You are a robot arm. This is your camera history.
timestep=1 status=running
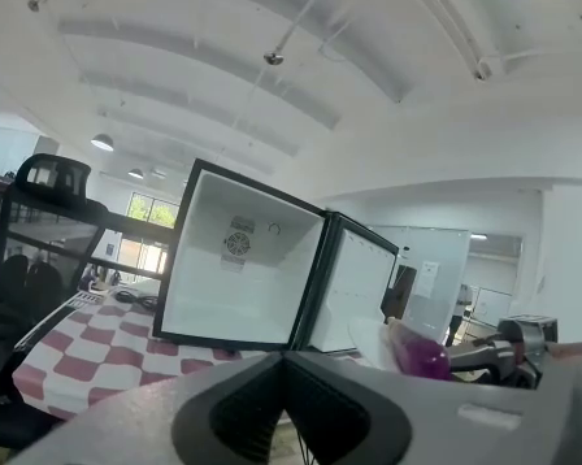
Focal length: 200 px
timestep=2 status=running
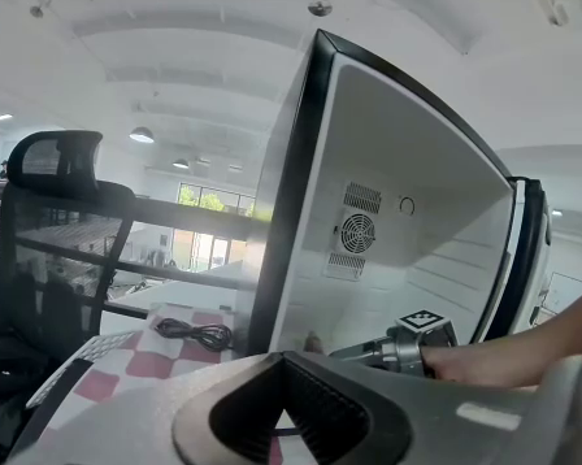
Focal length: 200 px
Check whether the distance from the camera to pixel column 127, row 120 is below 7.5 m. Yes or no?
yes
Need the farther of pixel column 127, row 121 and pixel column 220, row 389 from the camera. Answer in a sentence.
I think pixel column 127, row 121.
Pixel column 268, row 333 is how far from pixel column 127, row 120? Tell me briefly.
Approximately 5.03 m.
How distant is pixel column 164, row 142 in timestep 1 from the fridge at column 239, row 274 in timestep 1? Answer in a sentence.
That's roughly 4.96 m.
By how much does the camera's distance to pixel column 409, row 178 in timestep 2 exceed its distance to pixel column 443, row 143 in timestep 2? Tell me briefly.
0.14 m behind.
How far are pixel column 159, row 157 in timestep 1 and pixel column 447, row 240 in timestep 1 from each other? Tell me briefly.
Somewhere around 6.52 m.
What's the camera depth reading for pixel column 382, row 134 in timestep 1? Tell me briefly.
2.60 m.
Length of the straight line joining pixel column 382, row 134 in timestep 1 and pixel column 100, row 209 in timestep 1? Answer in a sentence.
It's about 3.15 m.
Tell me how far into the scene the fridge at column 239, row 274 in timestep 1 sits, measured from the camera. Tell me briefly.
Around 0.71 m.
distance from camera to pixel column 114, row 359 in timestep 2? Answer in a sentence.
Pixel column 114, row 359 in timestep 2 sits about 0.24 m away.
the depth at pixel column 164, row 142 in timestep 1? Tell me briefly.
Estimated at 4.04 m.
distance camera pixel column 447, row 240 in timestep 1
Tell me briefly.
Depth: 3.19 m.
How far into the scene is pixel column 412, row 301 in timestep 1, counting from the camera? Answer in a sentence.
It's roughly 3.37 m from the lens.
